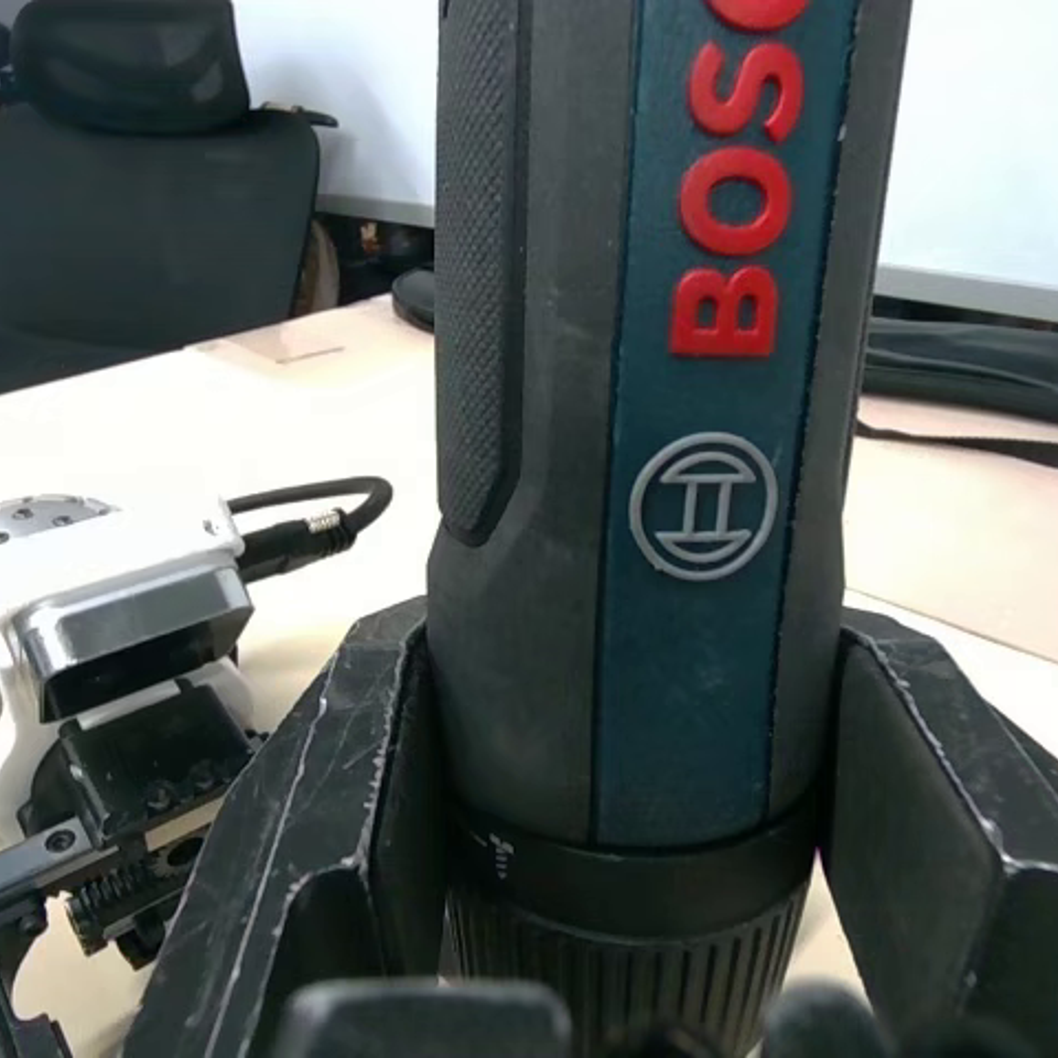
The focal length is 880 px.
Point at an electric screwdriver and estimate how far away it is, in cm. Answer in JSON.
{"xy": [662, 170], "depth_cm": 6.0}
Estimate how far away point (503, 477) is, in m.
0.07
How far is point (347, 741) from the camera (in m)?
0.07
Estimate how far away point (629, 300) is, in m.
0.06
